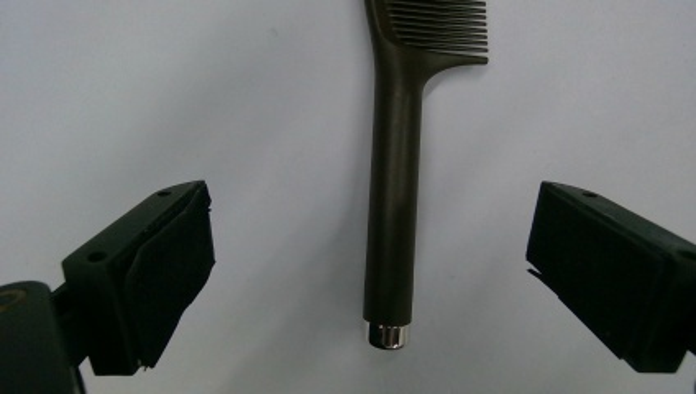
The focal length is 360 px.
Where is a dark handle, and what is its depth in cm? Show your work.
Position in the image: (398, 91)
Endpoints: (386, 324), (400, 74)
Span in pixels = √((400 − 386)² + (324 − 74)²) = 250 px
Physical span ≈ 9.4 cm
Depth = focal length × physical span ÷ span in pixels = 360 × 9.4 ÷ 250 = 13.5 cm
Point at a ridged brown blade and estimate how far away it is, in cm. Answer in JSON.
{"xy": [439, 25], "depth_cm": 14.1}
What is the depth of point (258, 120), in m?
0.15
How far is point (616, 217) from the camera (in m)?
0.07
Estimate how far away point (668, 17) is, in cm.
14.8
